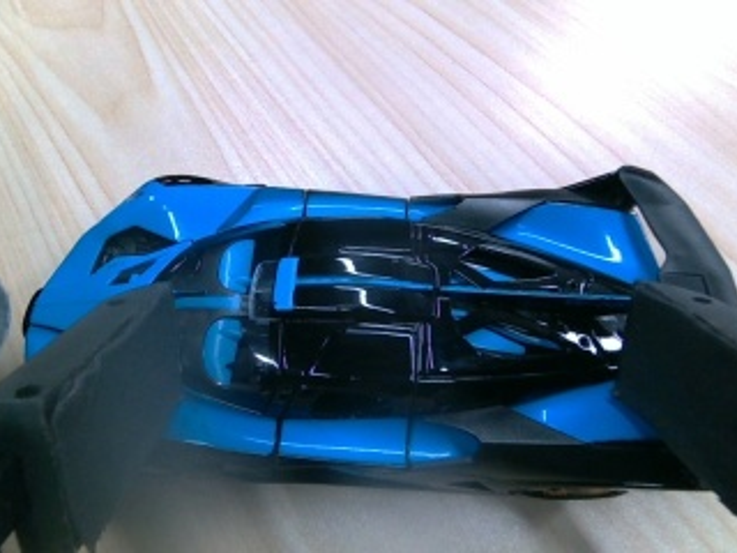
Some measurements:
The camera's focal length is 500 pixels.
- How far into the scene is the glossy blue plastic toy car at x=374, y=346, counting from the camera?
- 3.6 in.
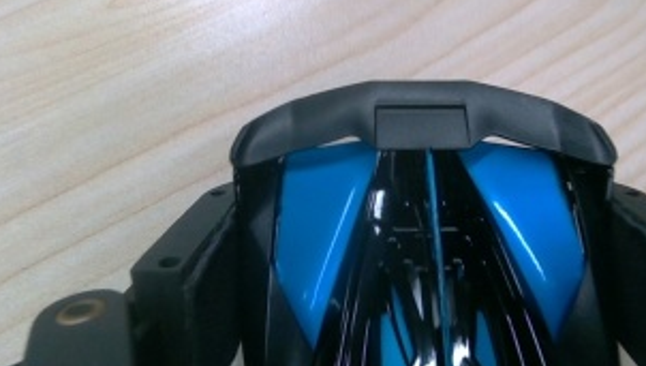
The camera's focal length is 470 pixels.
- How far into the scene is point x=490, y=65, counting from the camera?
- 5.1 in.
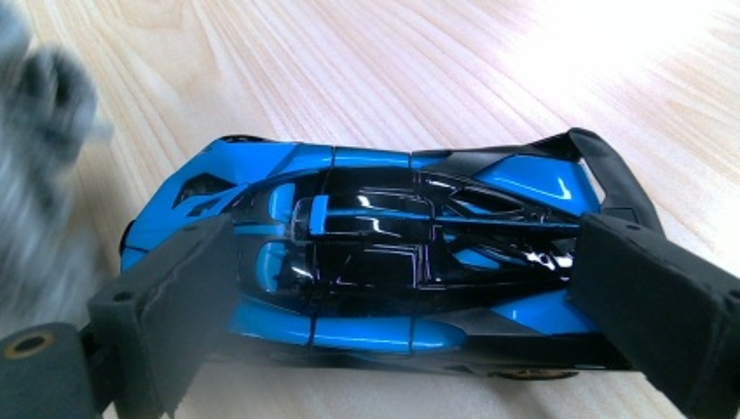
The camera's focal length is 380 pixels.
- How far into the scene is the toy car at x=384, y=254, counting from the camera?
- 3.6 in.
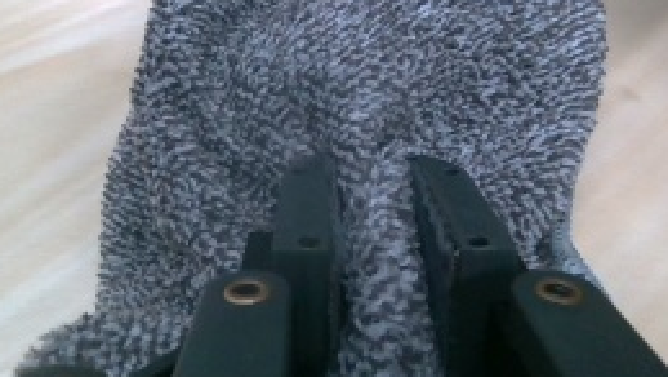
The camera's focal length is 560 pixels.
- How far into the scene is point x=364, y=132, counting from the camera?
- 3.9 in.
